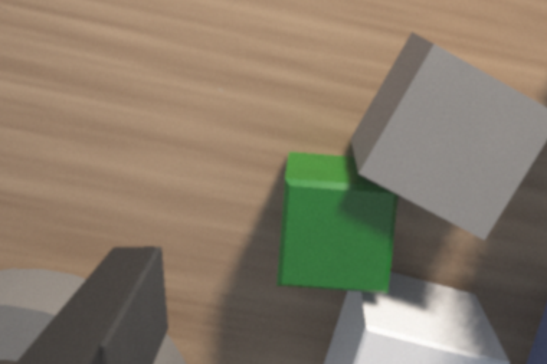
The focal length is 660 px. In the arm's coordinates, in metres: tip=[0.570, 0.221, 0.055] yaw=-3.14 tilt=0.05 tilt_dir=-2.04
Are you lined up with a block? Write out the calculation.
Block: at (450, 136)
Where the gripper would land: (395, 180)
Offset right in the picture ≈ 0.014 m
Offset up in the picture ≈ 0.011 m
Picture right, in the arm's axes = (cos(yaw), sin(yaw)) = (cos(-3.14), sin(-3.14)) = (-1.000, -0.002)
Picture up, in the arm's axes = (-sin(yaw), cos(yaw)) = (0.002, -1.000)
Move = offset right × picture right + offset up × picture up = 0.014 × (-1.000, -0.002) + 0.011 × (0.002, -1.000) = (-0.014, -0.011) m
Target = tip + move = (0.570, 0.221) + (-0.014, -0.011) = (0.556, 0.210) m
Distance to move = √((-0.014)² + (-0.011)²) = 0.018 m
Lined up (within 0.02 m)? 0.018 < 0.02, so yes
